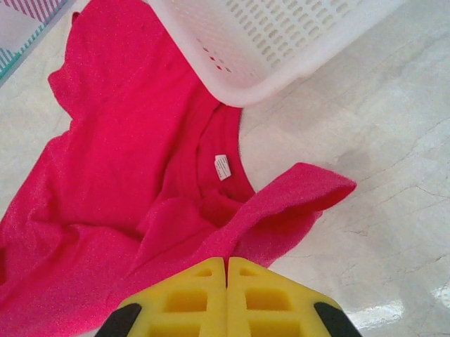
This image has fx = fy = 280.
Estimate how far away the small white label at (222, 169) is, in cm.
32.7
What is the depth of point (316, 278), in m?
0.289
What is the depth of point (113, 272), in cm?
37.0
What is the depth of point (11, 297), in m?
0.438
